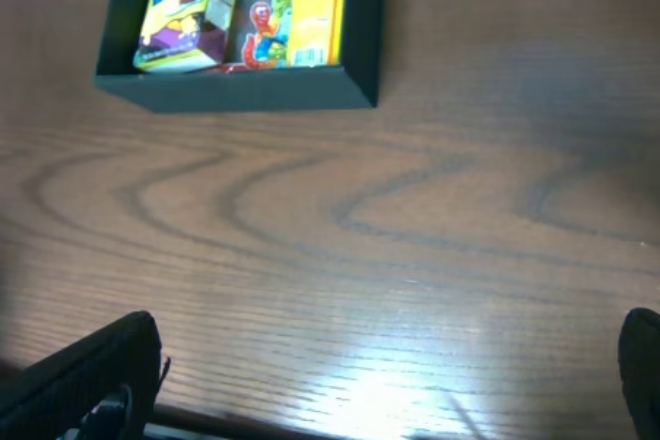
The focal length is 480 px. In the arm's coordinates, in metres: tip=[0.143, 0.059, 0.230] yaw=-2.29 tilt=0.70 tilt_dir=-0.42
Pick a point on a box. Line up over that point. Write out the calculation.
Box: at (333, 86)
Where the gripper would land: (469, 306)
Offset right in the image ≈ -0.087 m
Offset up in the image ≈ 0.151 m
Image right, in the arm's axes = (cos(yaw), sin(yaw)) = (cos(-2.29), sin(-2.29)) = (-0.659, -0.752)
Image up, in the arm's axes = (-sin(yaw), cos(yaw)) = (0.752, -0.659)
Move = offset right × image right + offset up × image up = -0.087 × (-0.659, -0.752) + 0.151 × (0.752, -0.659) = (0.171, -0.034) m
New position = tip + move = (0.143, 0.059) + (0.171, -0.034) = (0.314, 0.025) m
Distance to move = √(0.171² + (-0.034)²) = 0.174 m
Lined up to begin with (within 0.02 m)? 0.174 ≥ 0.02, so no
